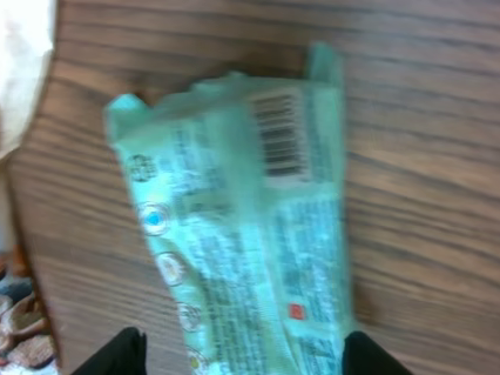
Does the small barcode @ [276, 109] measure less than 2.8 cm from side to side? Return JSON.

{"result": true}

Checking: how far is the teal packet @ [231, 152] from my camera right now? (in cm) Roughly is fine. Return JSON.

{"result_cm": 12}

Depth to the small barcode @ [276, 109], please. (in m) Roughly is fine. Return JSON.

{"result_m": 0.11}

